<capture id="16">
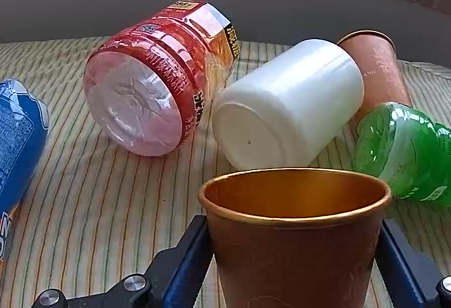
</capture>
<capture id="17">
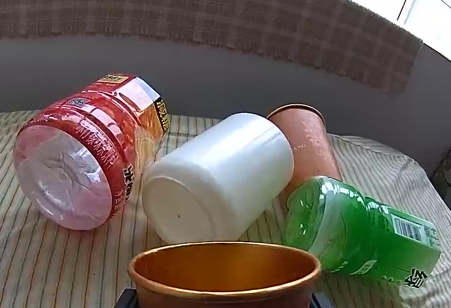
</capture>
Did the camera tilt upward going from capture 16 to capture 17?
Yes.

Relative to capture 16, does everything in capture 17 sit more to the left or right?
Left.

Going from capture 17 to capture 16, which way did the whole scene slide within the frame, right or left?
Right.

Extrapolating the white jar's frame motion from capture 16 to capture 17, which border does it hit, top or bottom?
Bottom.

